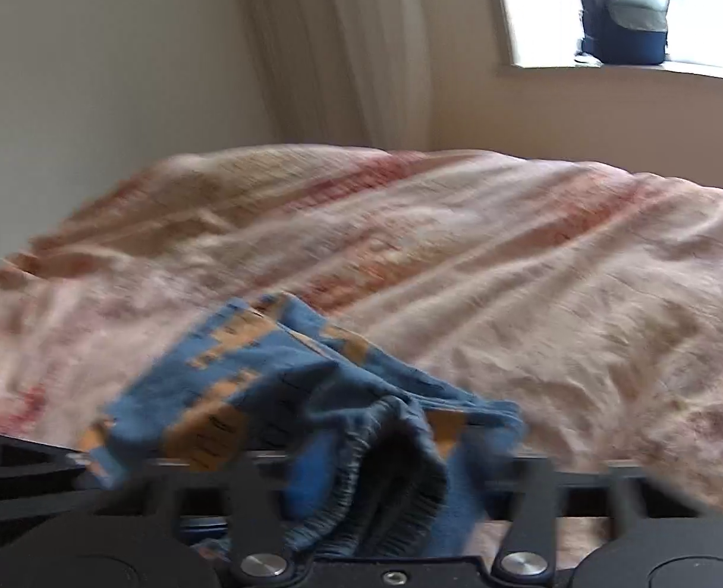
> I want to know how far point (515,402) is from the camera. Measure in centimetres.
19.8
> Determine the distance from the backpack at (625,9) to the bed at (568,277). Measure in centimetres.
143.6
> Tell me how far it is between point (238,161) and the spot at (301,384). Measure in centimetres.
51.8
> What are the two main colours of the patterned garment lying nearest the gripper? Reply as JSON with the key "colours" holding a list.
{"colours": ["blue", "orange"]}
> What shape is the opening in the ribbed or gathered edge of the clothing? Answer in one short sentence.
It is a narrow, arched opening.
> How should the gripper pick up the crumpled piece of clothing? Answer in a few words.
Pinch a raised fold and lift gently.
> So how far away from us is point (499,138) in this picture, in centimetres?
160.2
